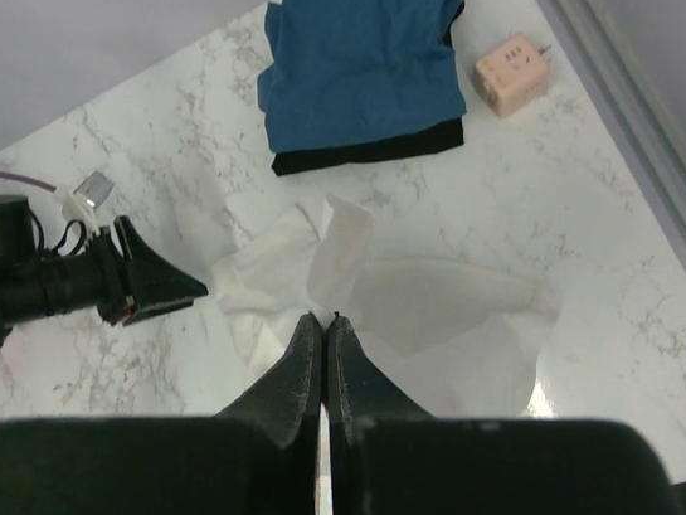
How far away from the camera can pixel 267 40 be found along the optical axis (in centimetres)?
66.1

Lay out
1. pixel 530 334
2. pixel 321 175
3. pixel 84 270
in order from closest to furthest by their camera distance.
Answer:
pixel 84 270
pixel 530 334
pixel 321 175

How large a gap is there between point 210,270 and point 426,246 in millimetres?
273

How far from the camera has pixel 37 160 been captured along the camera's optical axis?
74.0 centimetres

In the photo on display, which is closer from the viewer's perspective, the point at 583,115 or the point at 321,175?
the point at 583,115

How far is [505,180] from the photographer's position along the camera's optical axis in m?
0.55

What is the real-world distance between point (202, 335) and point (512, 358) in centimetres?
36.8

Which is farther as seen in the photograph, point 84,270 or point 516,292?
point 516,292

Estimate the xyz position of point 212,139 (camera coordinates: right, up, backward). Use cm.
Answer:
(-17.7, 16.0, -65.9)

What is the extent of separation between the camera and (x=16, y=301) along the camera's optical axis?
431mm

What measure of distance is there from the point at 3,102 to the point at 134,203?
0.24 m

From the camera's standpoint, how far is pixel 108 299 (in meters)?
0.49

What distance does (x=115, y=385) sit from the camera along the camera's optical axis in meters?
0.64

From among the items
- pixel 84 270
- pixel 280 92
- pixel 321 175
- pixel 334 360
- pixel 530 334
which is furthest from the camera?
pixel 321 175

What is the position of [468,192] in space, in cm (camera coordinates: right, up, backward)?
(14.1, 7.3, -55.4)

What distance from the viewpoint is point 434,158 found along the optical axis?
57.1 cm

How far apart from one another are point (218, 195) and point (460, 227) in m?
0.31

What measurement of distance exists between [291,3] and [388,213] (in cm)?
28.1

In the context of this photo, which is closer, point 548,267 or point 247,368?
point 548,267

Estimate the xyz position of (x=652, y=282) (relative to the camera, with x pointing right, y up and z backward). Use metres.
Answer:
(0.307, -0.025, -0.490)

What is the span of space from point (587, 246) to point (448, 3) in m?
0.30

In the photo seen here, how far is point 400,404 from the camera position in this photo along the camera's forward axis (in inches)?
3.24

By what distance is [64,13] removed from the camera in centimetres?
58.3
